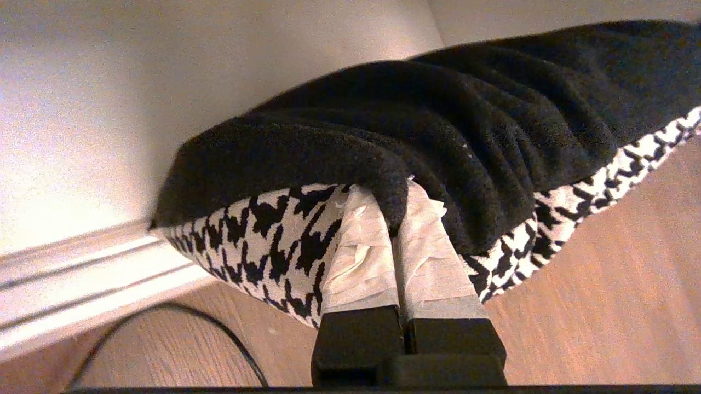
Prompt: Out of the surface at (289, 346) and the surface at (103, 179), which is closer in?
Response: The nearer one is the surface at (103, 179).

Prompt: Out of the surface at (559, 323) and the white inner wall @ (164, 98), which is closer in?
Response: The nearer one is the white inner wall @ (164, 98).

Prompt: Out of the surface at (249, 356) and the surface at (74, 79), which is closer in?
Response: The nearer one is the surface at (74, 79).

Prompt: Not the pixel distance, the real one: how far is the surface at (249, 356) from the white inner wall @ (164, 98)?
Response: Somewhere around 39.9 centimetres.

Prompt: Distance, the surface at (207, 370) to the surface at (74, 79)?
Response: Straight line: 42.9 centimetres.

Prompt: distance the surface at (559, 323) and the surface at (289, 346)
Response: I get 69.1 centimetres.

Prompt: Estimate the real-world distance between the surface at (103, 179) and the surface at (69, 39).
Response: It comes to 19.1 centimetres.

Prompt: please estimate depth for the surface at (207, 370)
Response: Roughly 50.7 centimetres from the viewpoint.

